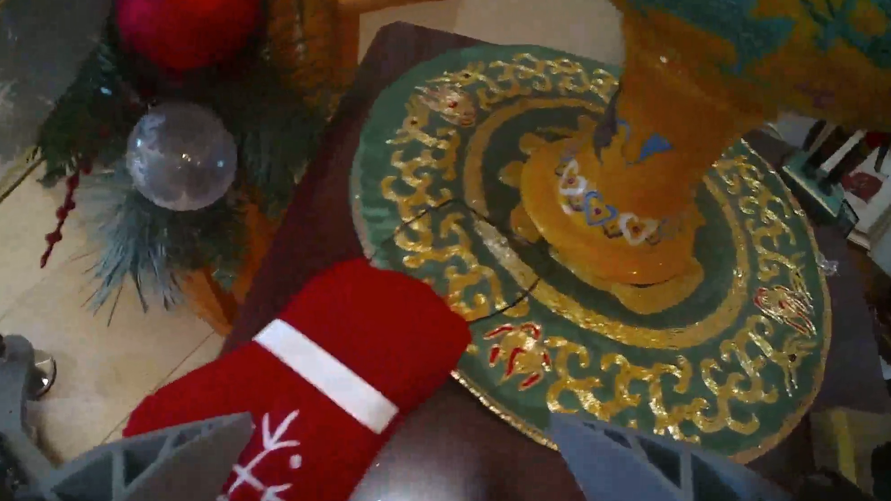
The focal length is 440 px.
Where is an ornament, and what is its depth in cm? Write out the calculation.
Position in the image: (179, 154)
Opposite edges: (128, 147), (236, 165)
Apparent size = √((236 - 128)² + (165 - 147)²) = 109 px
True size ≈ 7.5 cm
Depth = focal length × true size / apparent size = 440 × 7.5 / 109 = 30.3 cm
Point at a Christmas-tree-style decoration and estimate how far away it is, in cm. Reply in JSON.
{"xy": [204, 37], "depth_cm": 19.0}
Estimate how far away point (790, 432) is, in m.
0.16
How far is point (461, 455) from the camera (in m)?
0.15
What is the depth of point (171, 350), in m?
0.85
